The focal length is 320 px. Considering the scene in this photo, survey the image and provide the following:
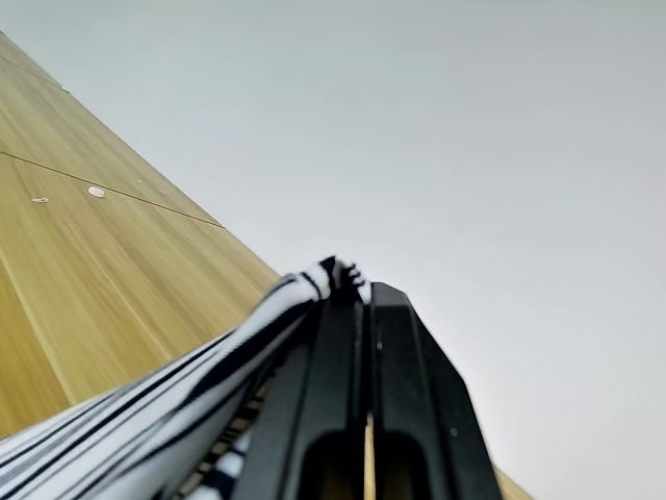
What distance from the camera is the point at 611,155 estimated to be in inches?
21.38

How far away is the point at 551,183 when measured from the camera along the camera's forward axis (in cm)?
57.0

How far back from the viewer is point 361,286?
0.082m

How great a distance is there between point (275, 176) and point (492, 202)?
47.5 cm

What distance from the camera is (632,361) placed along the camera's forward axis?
0.514 meters

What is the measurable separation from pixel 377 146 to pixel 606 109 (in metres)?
0.408

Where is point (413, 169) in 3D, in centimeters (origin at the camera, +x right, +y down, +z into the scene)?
(16.3, -20.4, 65.5)

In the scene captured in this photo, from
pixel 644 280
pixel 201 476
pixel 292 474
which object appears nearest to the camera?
pixel 292 474

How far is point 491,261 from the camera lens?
599mm

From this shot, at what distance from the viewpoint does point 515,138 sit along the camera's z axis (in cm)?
59.2

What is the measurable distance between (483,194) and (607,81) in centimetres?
27.9

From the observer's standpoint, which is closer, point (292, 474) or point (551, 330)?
point (292, 474)

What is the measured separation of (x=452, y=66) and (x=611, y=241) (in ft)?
1.430

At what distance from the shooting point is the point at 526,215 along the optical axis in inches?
22.93

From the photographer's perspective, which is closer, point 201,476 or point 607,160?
point 201,476

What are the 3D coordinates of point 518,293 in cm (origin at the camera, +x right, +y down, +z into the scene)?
(33.6, 4.7, 57.9)

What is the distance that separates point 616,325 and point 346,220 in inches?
20.43

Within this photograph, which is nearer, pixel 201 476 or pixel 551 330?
pixel 201 476

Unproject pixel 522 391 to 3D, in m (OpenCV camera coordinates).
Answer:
(0.337, 0.221, 0.568)

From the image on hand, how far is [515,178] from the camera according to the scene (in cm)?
59.0

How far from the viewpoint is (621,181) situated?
0.535 m

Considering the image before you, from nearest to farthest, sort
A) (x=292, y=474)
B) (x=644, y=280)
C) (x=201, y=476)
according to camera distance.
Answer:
(x=292, y=474) → (x=201, y=476) → (x=644, y=280)

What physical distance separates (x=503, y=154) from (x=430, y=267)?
24.9cm
